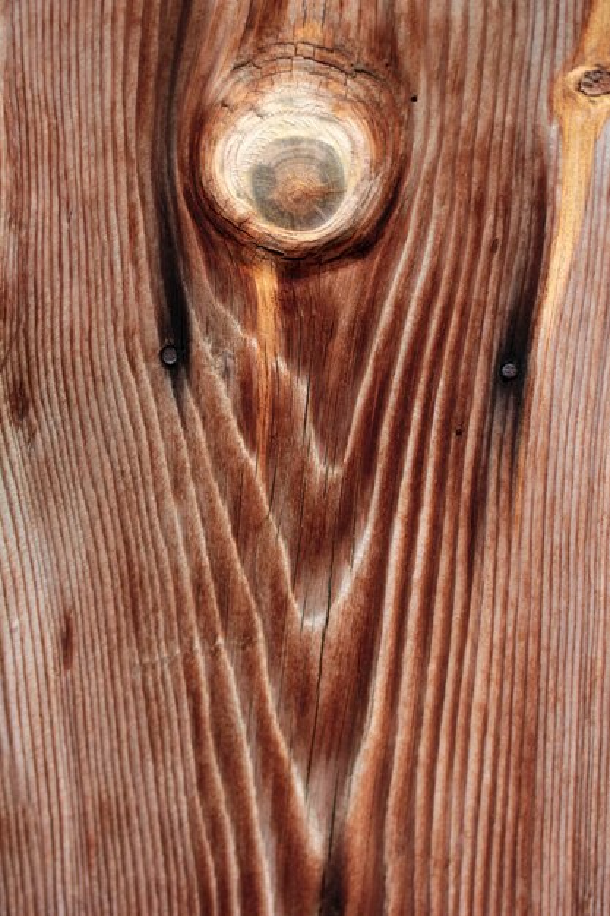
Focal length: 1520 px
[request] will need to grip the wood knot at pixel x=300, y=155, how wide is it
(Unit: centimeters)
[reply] 4.9
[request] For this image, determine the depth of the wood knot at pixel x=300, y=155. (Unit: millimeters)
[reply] 346
